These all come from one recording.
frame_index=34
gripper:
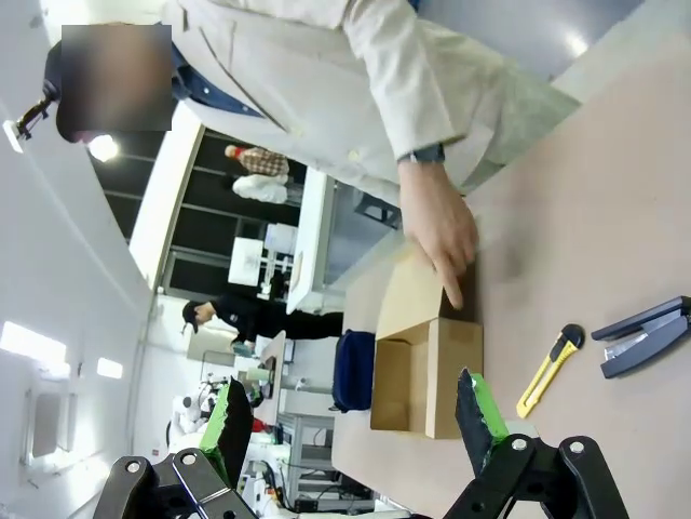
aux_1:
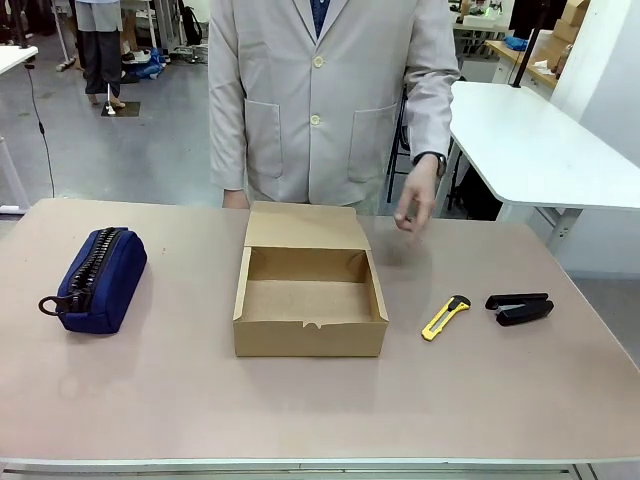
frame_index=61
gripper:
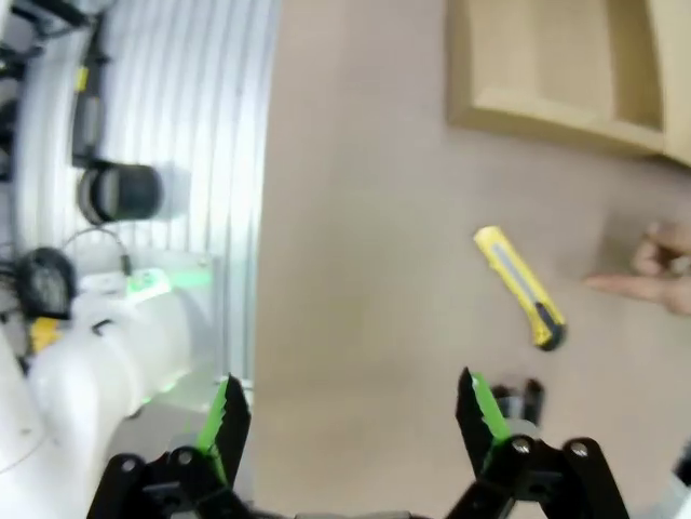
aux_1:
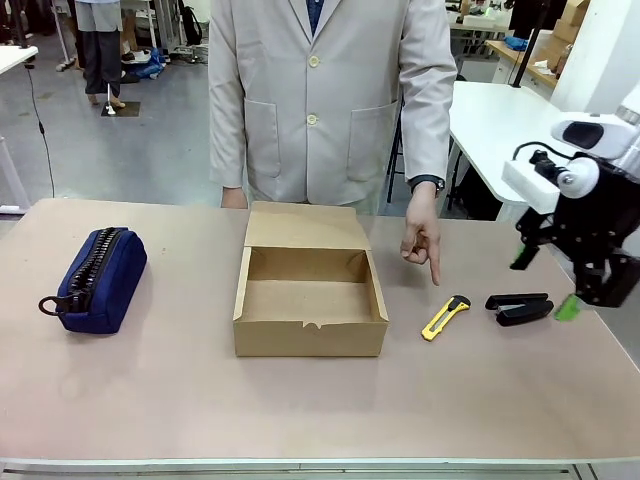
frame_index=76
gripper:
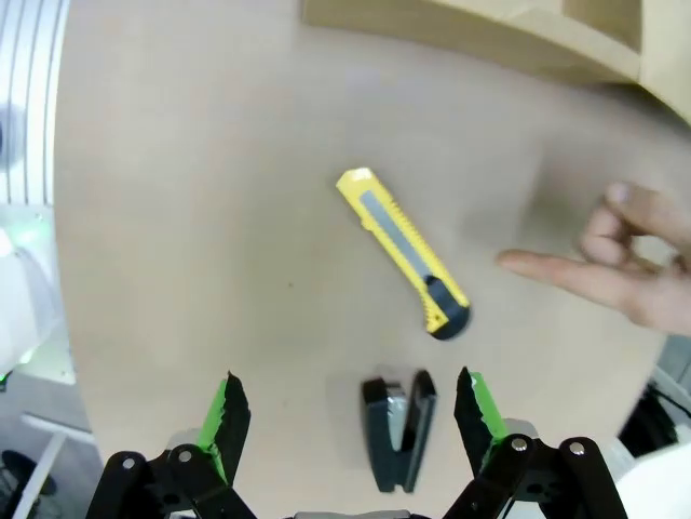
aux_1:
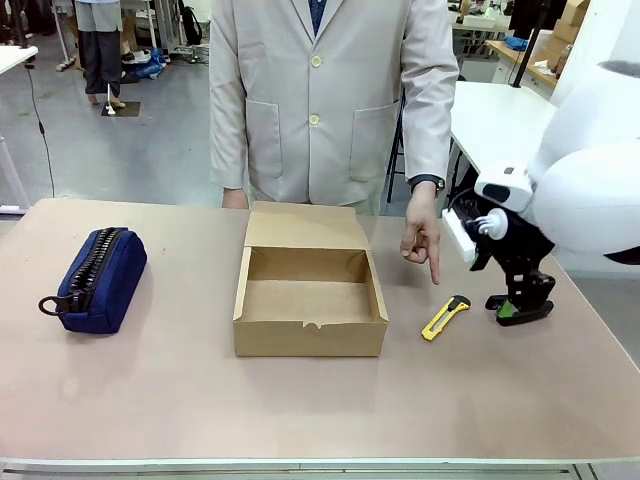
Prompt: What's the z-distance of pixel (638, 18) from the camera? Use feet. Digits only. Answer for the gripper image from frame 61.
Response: 0.8

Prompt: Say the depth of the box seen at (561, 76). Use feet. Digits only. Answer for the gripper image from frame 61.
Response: 1.0

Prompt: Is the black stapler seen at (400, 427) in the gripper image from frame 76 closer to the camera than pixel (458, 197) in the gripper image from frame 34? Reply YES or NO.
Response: YES

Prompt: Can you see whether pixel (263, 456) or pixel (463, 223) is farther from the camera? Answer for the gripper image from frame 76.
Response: pixel (263, 456)

